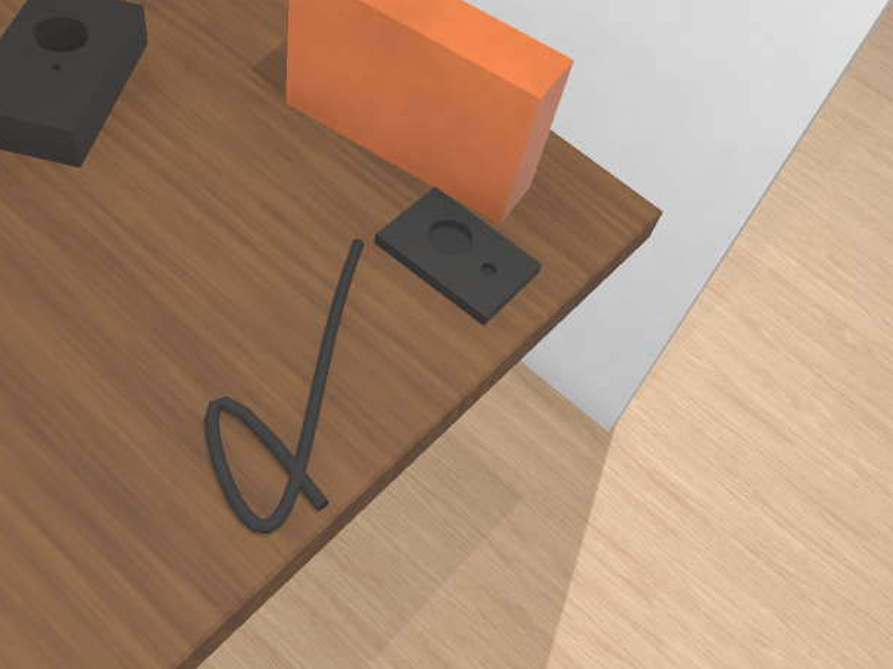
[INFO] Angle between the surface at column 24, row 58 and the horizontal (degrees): 0°
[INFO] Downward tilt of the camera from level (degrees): 55°
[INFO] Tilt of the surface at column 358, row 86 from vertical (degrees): 0°
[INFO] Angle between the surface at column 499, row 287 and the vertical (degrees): 90°
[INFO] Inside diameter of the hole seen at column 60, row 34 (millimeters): 31 mm
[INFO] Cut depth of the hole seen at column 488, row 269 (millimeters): 5 mm
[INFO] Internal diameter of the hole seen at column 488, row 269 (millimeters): 9 mm
